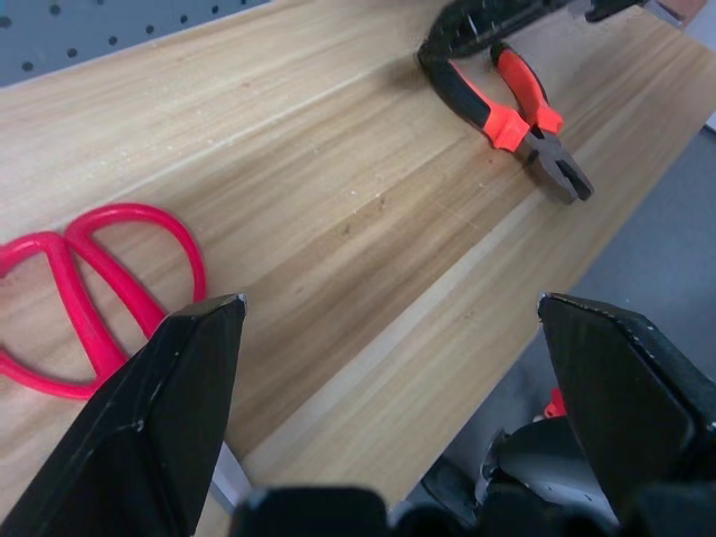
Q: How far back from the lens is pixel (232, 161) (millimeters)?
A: 239 millimeters
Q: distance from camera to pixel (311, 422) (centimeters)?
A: 18.4 centimeters
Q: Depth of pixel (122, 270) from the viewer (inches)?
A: 7.6 inches
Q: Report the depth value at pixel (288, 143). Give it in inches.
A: 9.9 inches
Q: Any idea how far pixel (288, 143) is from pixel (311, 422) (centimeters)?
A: 15.4 centimeters
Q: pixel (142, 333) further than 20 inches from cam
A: no
